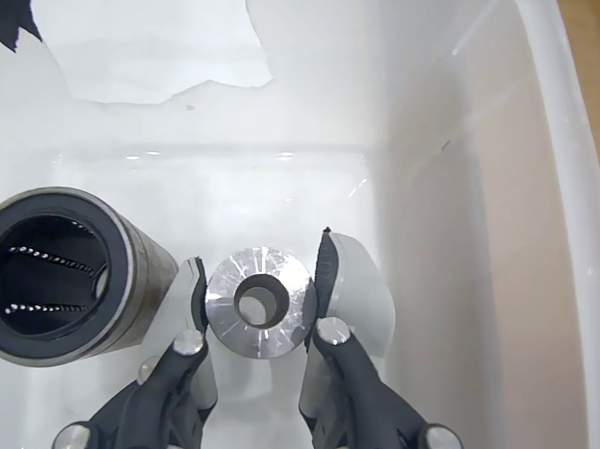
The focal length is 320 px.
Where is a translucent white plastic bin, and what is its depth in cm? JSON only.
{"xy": [420, 121], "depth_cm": 12.9}
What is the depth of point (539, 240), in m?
0.08
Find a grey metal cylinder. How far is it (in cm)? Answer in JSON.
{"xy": [59, 279], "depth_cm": 11.0}
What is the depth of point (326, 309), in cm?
10.3
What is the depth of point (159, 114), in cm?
14.2
